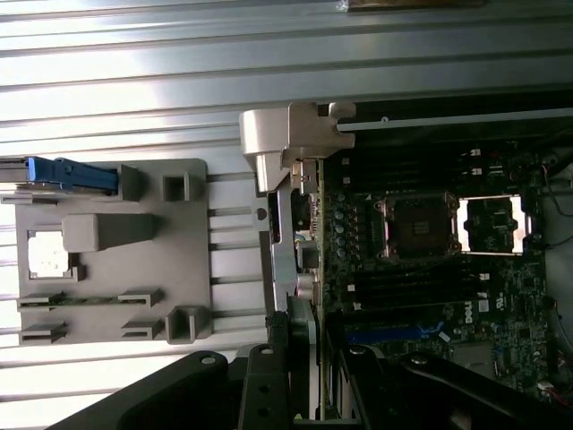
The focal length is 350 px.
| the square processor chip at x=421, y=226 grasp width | 80 millimeters. |
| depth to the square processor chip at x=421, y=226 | 391 millimeters. |
